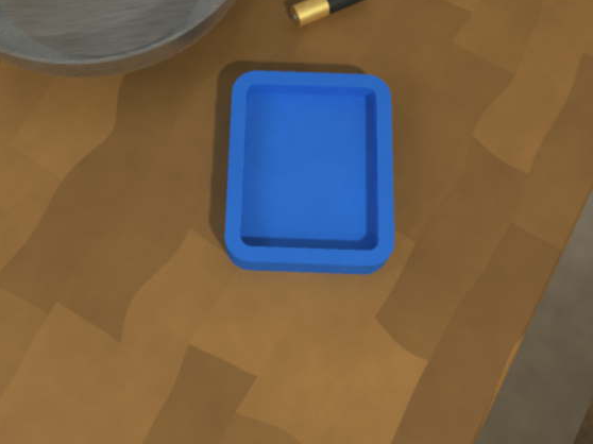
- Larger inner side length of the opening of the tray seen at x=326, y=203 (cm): 10
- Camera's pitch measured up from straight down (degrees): 18
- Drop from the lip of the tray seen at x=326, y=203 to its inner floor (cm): 1
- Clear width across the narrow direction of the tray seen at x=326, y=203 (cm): 8
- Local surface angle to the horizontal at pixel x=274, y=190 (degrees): 0
